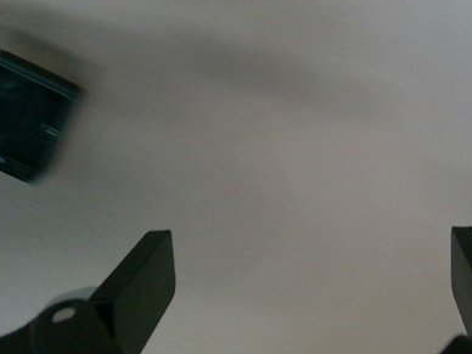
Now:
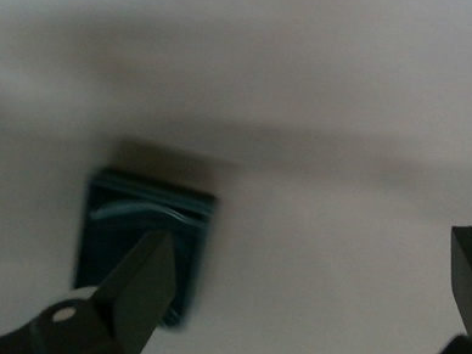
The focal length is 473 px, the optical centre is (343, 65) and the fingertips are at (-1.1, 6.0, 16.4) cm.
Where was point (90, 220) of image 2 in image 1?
out of view
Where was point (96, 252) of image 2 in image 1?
out of view
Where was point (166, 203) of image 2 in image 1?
[41, 85]
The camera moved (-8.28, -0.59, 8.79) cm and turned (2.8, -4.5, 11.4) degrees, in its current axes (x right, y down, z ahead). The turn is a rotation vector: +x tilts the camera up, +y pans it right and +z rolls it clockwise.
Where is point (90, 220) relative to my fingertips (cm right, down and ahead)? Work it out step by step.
Same point in image 1: out of view, so can't triangulate
Depth ≈ 25.9 cm
Right of the camera ≈ -14.0 cm
Down from the camera ≈ 8.6 cm
From the fingertips = (right, down, depth) - fingertips = (-14.0, 8.6, 25.9) - (-1.1, 6.0, 16.4) = (-12.9, 2.6, 9.5) cm
Between the fingers? no
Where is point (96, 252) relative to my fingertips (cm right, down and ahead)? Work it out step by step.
Same point in image 1: out of view, so can't triangulate
Depth ≈ 26.3 cm
Right of the camera ≈ -13.9 cm
Down from the camera ≈ 10.6 cm
From the fingertips = (right, down, depth) - fingertips = (-13.9, 10.6, 26.3) - (-1.1, 6.0, 16.4) = (-12.8, 4.6, 9.9) cm
Between the fingers? no
